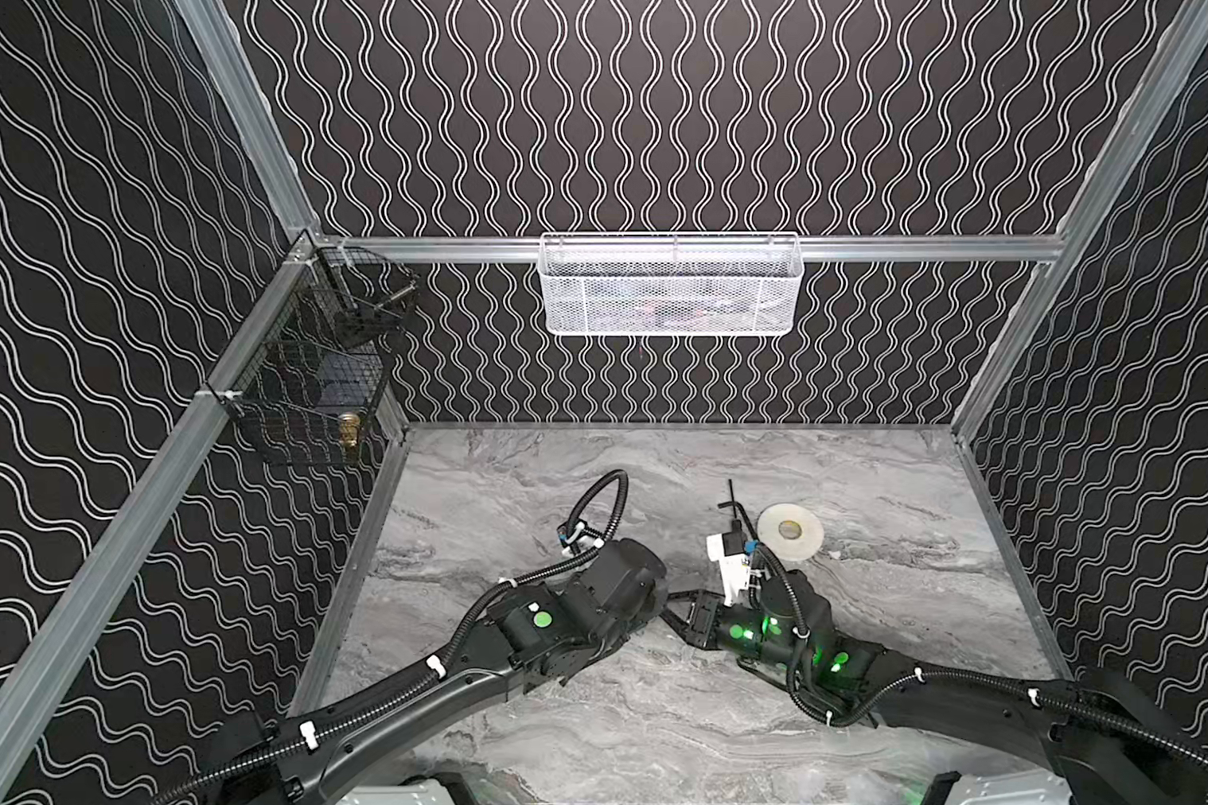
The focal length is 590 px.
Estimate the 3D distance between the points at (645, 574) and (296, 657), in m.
0.688
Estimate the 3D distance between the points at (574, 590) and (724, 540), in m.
0.231
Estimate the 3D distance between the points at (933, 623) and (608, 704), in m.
0.529
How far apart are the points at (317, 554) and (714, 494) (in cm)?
68.8
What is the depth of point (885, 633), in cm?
94.3
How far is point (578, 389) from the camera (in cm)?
120.2
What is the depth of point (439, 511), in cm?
109.6
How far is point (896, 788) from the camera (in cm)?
80.3
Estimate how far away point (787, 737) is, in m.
0.847
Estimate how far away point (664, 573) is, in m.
0.581
